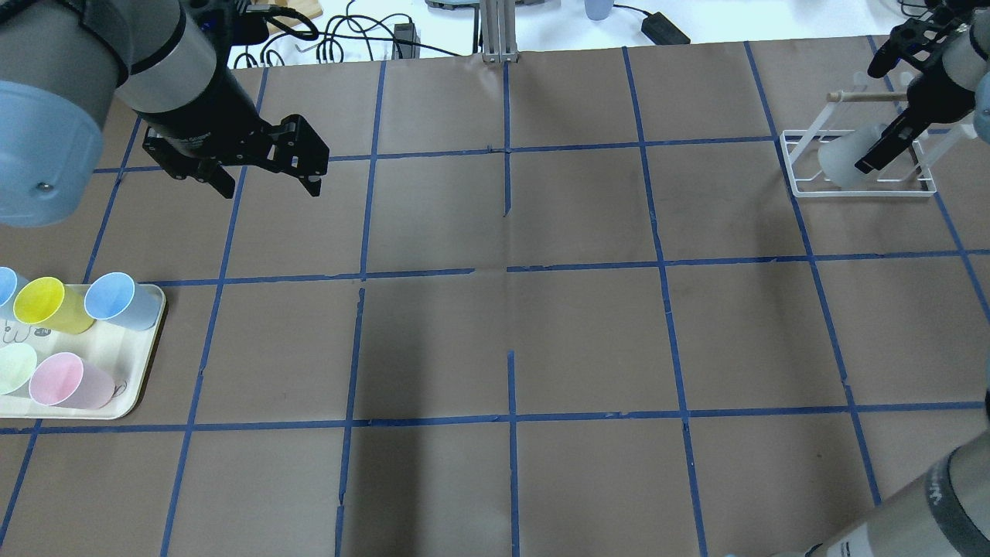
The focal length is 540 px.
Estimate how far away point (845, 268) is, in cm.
85.6
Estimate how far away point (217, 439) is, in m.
0.798
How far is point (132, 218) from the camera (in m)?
0.967
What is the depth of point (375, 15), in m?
1.243
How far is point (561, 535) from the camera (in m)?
0.716
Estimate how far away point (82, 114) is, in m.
0.272
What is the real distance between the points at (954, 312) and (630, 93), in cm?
62.8
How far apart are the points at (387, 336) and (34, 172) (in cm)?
61.4
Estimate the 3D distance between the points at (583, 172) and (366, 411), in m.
0.539
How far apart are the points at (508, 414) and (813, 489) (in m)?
0.421
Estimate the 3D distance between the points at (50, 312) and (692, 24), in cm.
132.6
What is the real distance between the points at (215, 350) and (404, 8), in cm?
87.8
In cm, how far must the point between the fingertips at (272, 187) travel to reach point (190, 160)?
7.7
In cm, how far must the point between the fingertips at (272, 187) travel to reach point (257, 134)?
10.9
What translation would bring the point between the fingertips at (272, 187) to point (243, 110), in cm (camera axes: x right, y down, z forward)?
2.9, -4.1, -12.5
